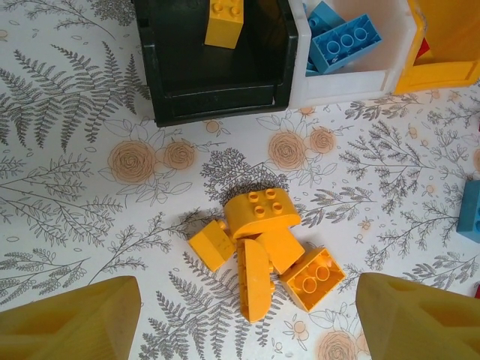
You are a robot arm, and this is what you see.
Question: If this photo were mirrored horizontally, would the yellow brick seen at (226, 18) appear to the left or right of the blue brick seen at (469, 219)?
Answer: Right.

Question: Sweeping the yellow brick seen at (226, 18) farther from the blue brick seen at (469, 219): fingers go on which side of the yellow brick seen at (226, 18), right or left, in the camera view?
Answer: Right.

Question: As a diptych made by cutting this image in two, which panel omits the part of the white bin seen at (369, 78), left or right?
Answer: Left.

